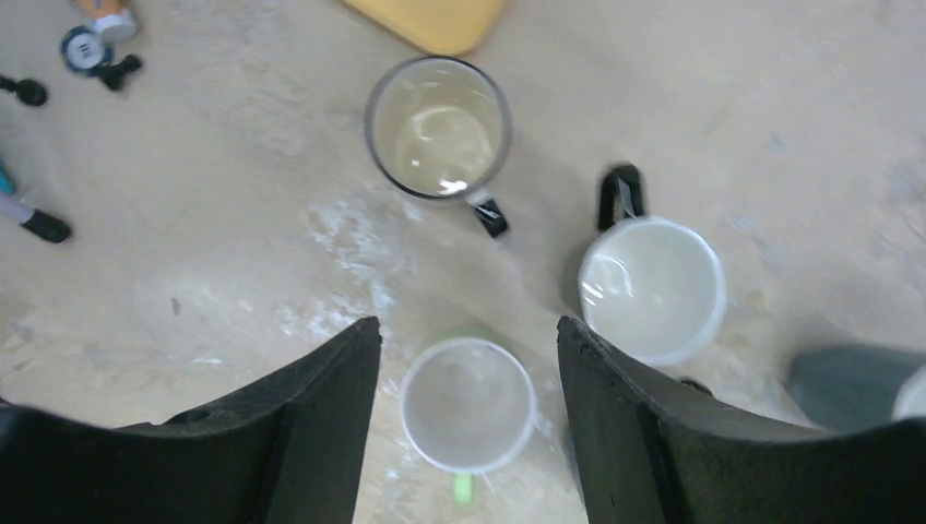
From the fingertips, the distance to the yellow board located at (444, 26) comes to 314 millimetres.
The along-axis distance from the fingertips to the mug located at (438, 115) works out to 266 millimetres.
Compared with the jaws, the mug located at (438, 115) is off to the left.
